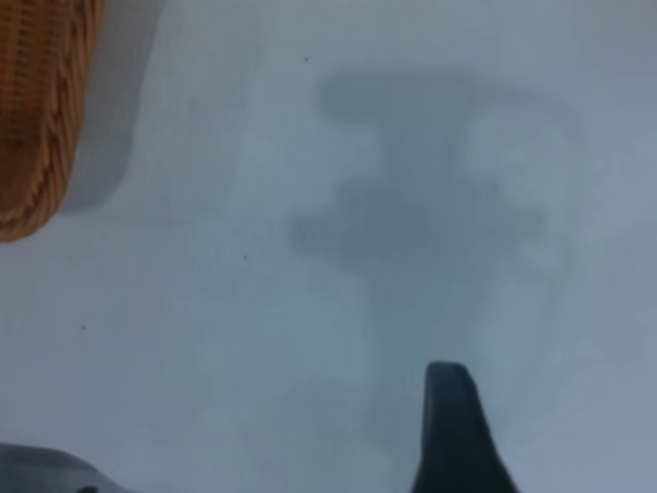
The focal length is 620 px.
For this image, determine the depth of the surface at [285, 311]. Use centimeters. 39.6 cm
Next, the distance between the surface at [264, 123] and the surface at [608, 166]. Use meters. 0.212 m
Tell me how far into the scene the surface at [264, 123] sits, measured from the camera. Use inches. 14.7 in
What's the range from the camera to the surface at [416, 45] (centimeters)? 36.8 cm
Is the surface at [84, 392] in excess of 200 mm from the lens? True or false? true
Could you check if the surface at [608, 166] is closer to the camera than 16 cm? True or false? false
